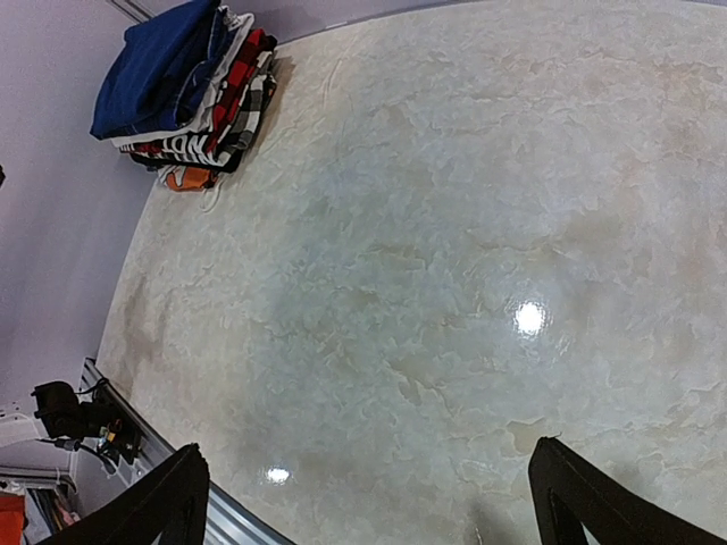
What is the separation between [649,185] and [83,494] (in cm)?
106.2

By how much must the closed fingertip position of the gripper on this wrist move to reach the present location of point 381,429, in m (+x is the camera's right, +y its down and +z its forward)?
(0.013, 0.091, 0.238)

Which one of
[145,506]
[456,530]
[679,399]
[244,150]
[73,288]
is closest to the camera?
[145,506]

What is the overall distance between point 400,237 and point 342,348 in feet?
0.40

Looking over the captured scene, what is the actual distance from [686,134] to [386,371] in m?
0.36

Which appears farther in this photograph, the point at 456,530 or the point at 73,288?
the point at 73,288

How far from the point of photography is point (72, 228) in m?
0.62

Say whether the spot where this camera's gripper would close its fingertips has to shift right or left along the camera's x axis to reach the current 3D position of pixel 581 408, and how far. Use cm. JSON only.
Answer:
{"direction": "right", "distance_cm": 16.5}

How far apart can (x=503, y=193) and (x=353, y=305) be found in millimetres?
182

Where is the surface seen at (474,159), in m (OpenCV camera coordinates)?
(0.108, -0.111, 0.366)

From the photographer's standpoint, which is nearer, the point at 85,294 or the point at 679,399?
the point at 679,399

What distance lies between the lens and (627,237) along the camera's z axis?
0.888 feet

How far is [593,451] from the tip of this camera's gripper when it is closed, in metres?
0.24

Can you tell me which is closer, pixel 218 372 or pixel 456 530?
pixel 456 530

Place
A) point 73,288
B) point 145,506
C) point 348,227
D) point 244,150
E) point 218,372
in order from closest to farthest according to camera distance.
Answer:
point 145,506, point 348,227, point 218,372, point 244,150, point 73,288

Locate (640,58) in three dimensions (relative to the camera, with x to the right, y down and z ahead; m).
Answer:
(0.292, -0.226, 0.296)

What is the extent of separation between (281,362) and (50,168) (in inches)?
24.41

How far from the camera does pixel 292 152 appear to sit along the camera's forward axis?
0.51 meters

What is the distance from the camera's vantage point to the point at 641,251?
0.858 feet

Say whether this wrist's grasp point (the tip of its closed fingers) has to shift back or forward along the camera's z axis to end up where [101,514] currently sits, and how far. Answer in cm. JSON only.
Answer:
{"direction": "back", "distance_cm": 3.9}

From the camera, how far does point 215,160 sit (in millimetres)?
523

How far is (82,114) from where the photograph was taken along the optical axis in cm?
59.4

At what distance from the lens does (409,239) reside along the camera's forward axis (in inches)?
14.83

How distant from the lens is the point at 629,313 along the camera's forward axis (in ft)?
0.84

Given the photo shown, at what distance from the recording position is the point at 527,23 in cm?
38.0

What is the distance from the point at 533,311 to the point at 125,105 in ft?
1.76

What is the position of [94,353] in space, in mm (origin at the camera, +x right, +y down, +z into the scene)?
(-598, 182, 700)
